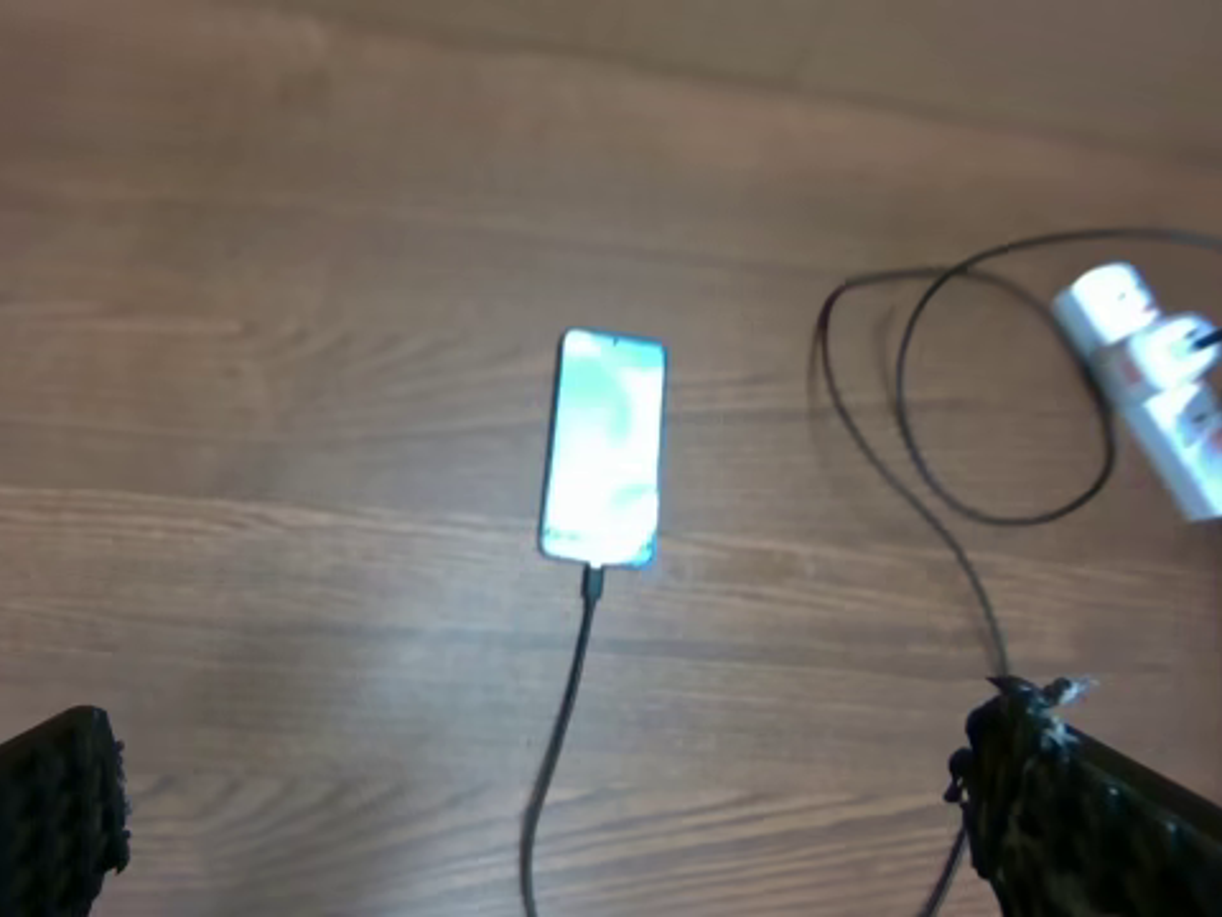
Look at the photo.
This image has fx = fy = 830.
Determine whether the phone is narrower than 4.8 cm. No.
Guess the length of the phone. 15.9 cm.
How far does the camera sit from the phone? 54.5 cm.
